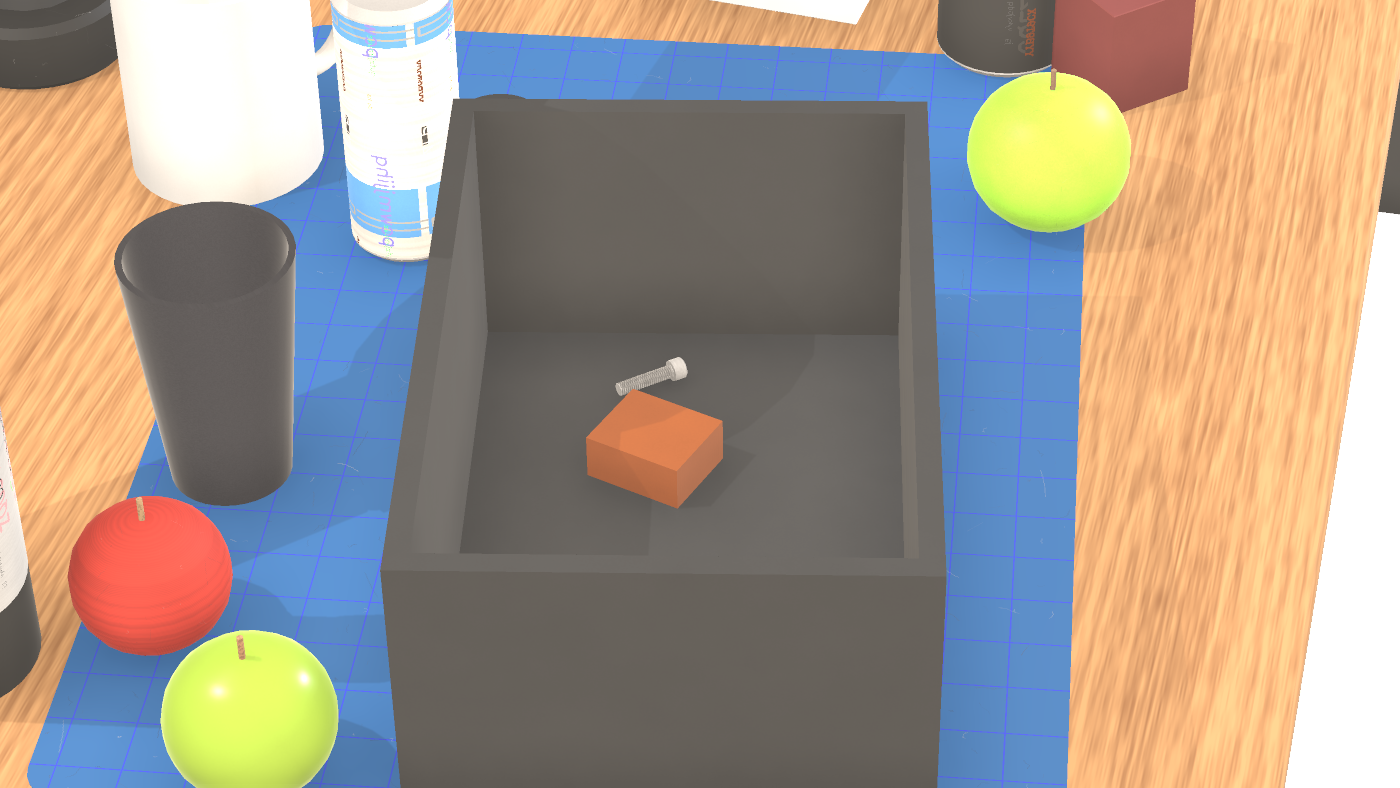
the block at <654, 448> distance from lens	1.41m
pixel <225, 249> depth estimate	1.41m
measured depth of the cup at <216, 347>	1.36m
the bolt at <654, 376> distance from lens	1.47m
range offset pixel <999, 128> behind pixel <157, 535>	0.21m
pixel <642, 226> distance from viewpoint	1.47m
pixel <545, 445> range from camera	1.44m
